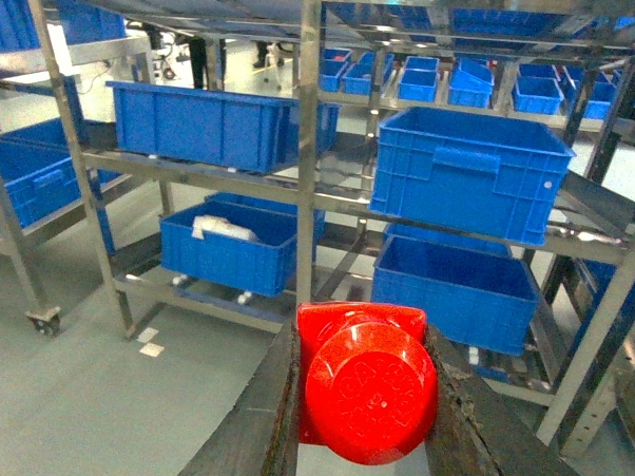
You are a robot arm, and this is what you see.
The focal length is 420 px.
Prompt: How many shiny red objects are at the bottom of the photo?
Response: Just one

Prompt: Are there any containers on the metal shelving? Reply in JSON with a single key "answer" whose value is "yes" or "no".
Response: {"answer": "yes"}

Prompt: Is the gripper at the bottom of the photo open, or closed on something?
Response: It is closed on an object.

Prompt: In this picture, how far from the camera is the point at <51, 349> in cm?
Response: About 141.4 cm from the camera.

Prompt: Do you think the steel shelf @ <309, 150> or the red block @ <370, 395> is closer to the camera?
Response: That would be the red block.

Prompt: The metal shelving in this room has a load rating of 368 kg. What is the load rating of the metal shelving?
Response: 368 kg

